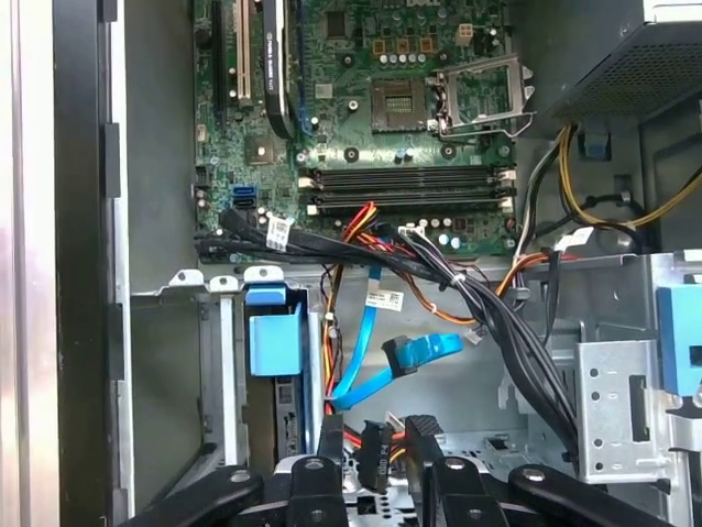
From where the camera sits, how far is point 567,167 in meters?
0.31

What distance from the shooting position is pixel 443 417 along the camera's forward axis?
1.133 feet

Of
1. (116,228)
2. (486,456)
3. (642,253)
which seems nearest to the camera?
(116,228)

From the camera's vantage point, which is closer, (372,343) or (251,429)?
(251,429)

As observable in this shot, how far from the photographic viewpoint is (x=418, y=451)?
128mm

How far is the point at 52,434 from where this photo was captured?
0.34 metres

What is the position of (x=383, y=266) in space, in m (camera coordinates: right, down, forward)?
(0.020, 0.002, 0.275)

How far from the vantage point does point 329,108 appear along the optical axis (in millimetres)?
339

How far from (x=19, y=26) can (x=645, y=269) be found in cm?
48.1

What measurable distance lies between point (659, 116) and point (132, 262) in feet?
1.24

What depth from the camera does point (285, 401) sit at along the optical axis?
0.637 ft

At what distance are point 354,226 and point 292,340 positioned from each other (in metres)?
0.10

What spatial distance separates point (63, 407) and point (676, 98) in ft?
1.27

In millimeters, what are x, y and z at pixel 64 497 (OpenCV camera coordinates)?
(-114, 93, 169)

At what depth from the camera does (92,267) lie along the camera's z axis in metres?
0.17

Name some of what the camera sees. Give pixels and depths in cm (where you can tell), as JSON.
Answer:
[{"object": "disk", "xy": [275, 341], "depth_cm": 19.0}, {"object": "blue cable", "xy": [424, 353]}]

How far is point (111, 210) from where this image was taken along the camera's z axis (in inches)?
7.12

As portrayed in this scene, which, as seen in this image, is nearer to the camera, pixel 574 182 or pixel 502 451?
pixel 502 451
